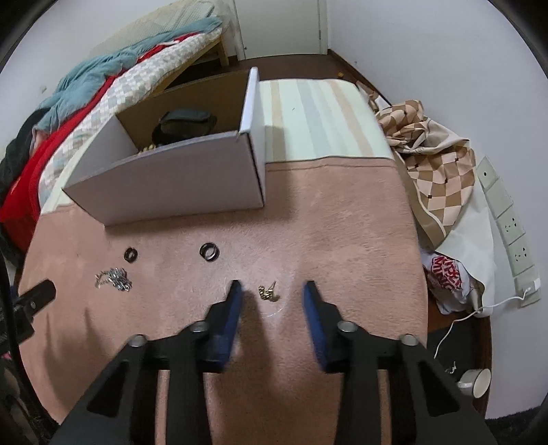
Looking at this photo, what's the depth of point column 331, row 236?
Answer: 5.7 in
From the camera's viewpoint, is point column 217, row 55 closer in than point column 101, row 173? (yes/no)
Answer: No
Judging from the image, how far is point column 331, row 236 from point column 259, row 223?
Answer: 2.1 in
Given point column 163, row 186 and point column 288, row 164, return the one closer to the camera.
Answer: Point column 163, row 186
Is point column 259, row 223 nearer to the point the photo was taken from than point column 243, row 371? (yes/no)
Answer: No
